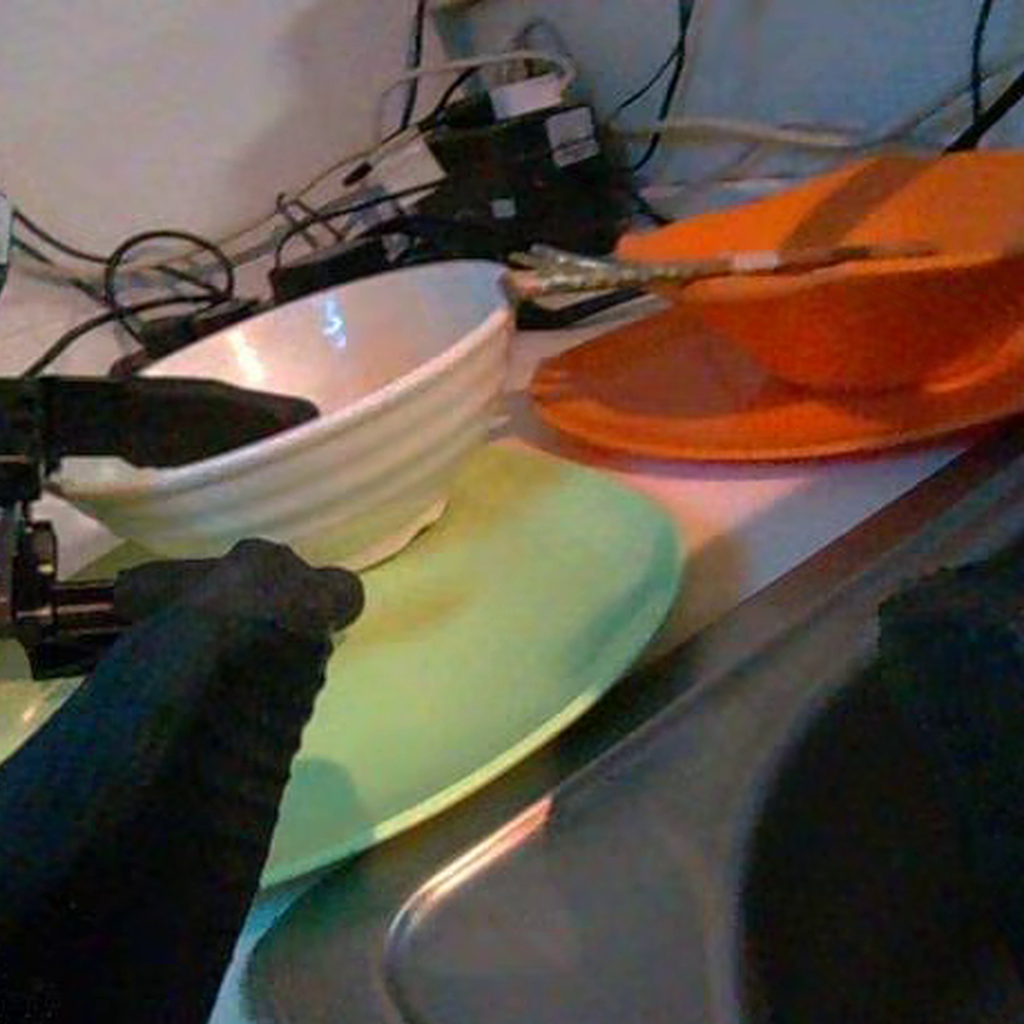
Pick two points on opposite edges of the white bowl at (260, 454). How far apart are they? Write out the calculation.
Real span ≈ 11.7 cm
Endpoints: (85, 510), (502, 379)
Span in the image = √((502 - 85)² + (510 - 379)²) = 437 px
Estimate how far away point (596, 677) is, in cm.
20.0
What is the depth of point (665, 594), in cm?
22.0
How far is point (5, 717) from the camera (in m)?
0.256
